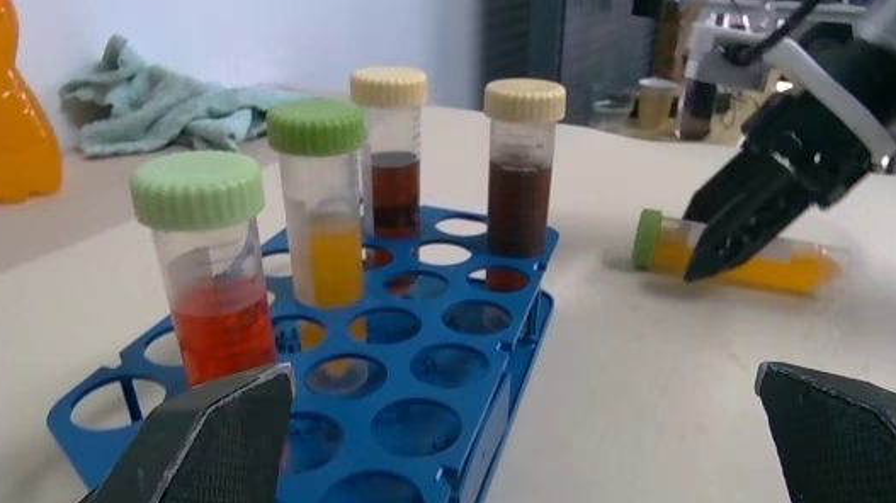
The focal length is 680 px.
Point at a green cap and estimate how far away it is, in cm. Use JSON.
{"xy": [194, 191], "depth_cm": 17.3}
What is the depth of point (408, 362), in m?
0.24
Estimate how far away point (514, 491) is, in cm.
24.3
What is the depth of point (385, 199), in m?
0.32
